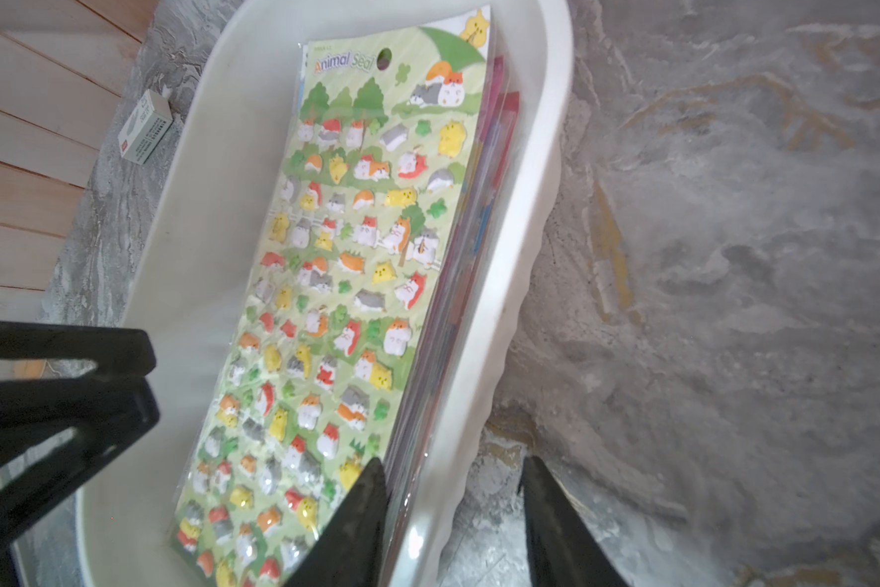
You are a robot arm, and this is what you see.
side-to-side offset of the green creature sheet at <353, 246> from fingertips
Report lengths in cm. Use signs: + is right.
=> -4.4
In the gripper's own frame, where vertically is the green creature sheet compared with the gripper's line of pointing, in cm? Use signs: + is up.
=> 4.2
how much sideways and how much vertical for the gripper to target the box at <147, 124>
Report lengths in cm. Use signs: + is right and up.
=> [-28.5, 7.7]
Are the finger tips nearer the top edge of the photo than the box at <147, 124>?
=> no
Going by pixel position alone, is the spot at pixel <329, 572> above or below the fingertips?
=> below
